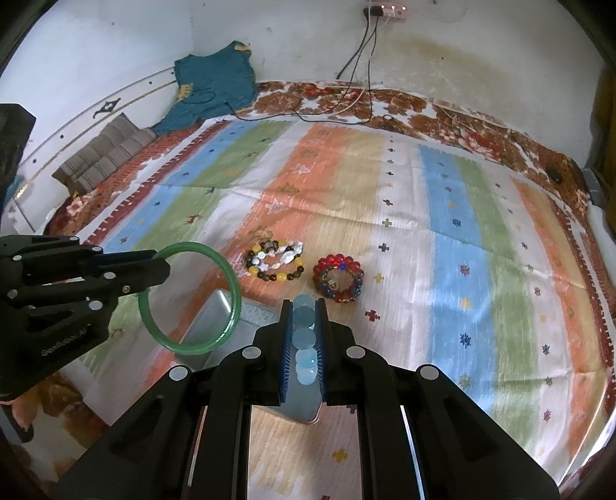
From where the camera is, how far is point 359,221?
1.248 ft

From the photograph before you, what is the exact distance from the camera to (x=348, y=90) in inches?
31.78

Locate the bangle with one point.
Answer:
[230, 292]

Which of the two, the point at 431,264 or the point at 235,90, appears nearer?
the point at 431,264

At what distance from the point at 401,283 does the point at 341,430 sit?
205 mm

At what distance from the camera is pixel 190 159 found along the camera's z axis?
550mm

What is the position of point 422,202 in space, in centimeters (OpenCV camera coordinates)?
(22.3, -9.4, 41.6)

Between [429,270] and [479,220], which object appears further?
[479,220]

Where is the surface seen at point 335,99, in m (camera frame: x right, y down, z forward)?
(0.107, -0.586, 0.772)

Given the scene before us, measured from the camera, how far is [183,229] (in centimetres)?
37.5

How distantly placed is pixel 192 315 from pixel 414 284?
299 millimetres

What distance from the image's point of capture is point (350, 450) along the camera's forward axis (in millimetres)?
167

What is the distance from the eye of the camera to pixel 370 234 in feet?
1.188

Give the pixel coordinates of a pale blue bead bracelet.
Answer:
(303,339)

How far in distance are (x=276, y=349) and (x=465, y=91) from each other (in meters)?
1.106

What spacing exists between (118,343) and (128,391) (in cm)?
7.5

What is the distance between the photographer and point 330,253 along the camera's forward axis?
345mm

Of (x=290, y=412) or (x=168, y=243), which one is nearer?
(x=290, y=412)

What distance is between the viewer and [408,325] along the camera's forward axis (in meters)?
0.265

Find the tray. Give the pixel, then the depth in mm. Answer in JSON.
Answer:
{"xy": [216, 307], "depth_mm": 235}
